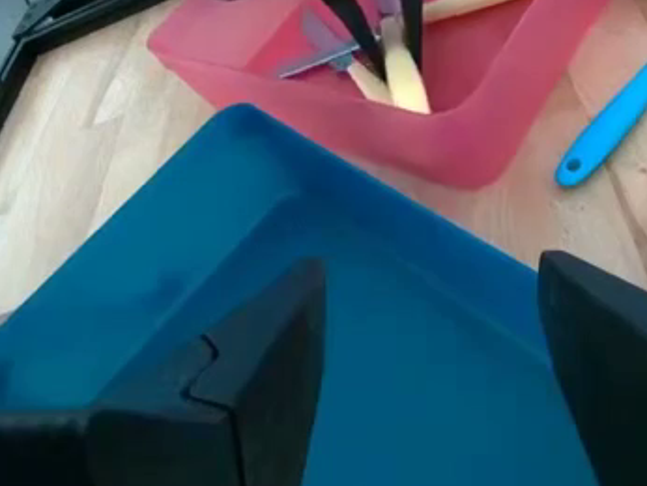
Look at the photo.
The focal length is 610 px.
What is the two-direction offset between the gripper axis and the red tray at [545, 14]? 2.8 in to the right, 1.1 in up
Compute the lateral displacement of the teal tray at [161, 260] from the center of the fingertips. 4.8 in to the left
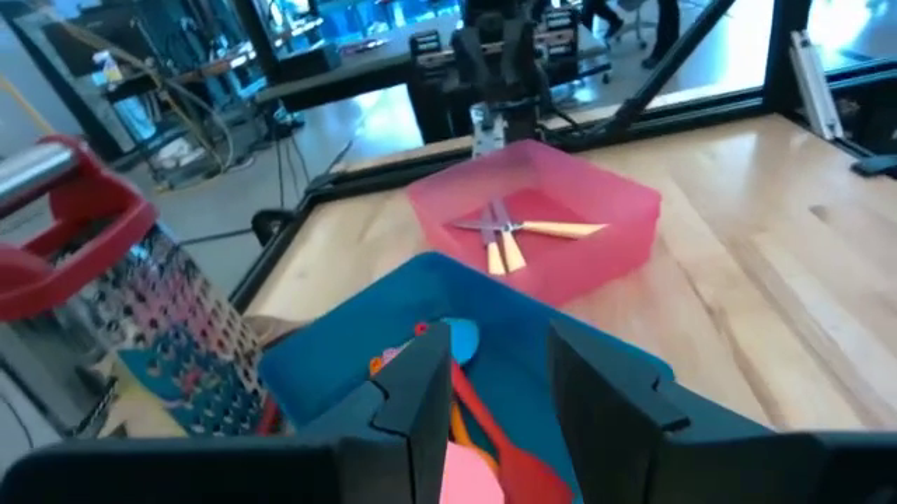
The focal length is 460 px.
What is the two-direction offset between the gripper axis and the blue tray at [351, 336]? 3.9 in to the left, 5.8 in down
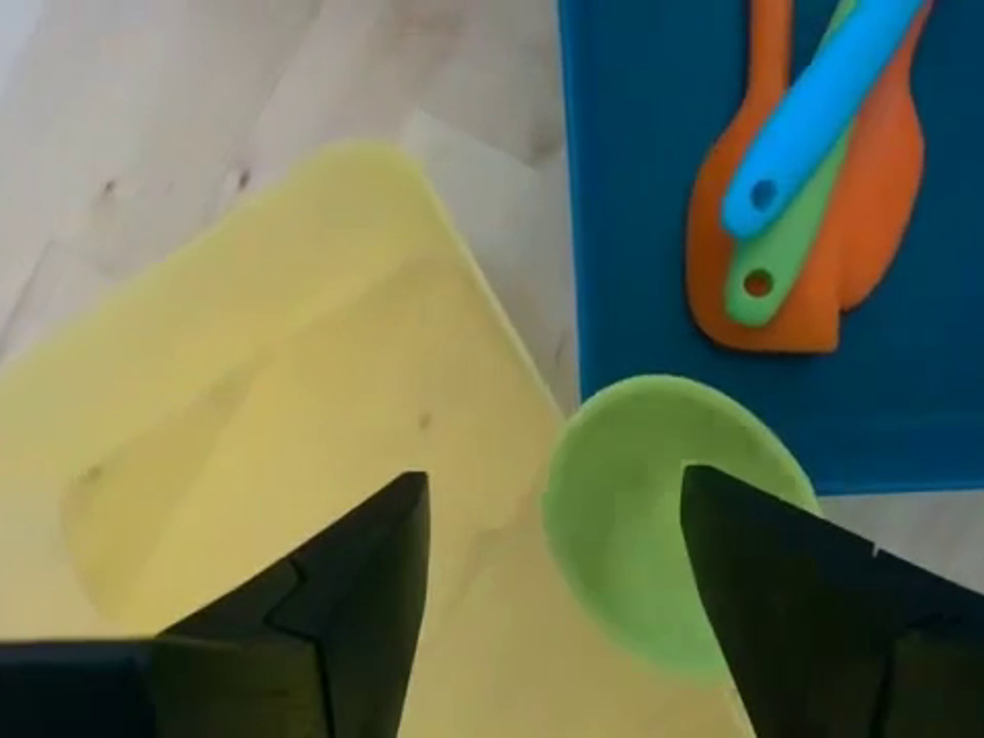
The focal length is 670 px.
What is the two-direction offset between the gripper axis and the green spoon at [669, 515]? 0.9 in to the right, 0.4 in down
